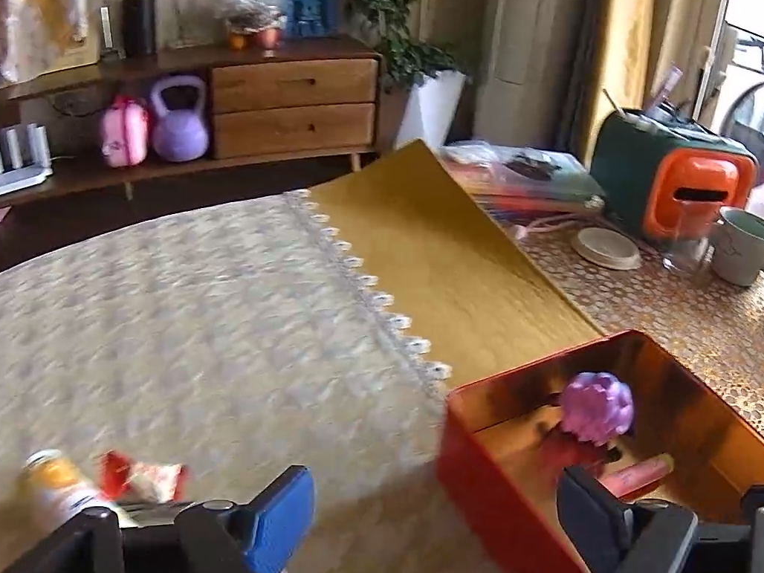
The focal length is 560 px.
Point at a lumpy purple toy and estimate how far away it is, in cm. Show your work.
Pixel: (597, 403)
Opposite edges: (596, 373), (596, 444)
Apparent span = 444 - 373 = 71 px
Actual span ≈ 4.9 cm
Distance = focal length · actual span / apparent span = 560 · 4.9 / 71 = 38.6 cm
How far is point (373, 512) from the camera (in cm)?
33.4
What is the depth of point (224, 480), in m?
0.338
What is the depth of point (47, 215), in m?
1.497
